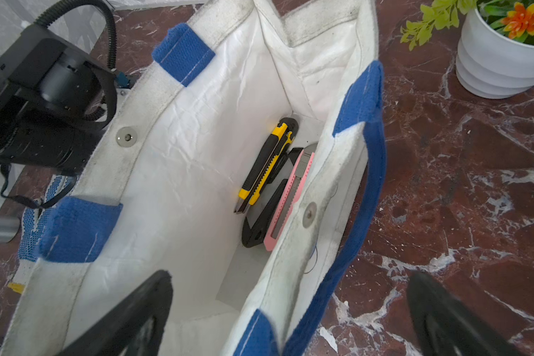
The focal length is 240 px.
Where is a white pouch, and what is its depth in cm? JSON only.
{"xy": [244, 68], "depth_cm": 24.6}
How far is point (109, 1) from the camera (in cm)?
71.1
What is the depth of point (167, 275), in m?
0.094
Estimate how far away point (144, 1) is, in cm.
68.0
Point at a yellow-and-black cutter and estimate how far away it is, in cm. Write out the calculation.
Pixel: (275, 146)
Opposite edges: (241, 212), (291, 117)
Span in pixels = √((291 − 241)² + (212 − 117)²) = 107 px
Real span ≈ 15.3 cm
Distance from the camera = focal length × real span / span in pixels = 240 × 15.3 / 107 = 34.3 cm
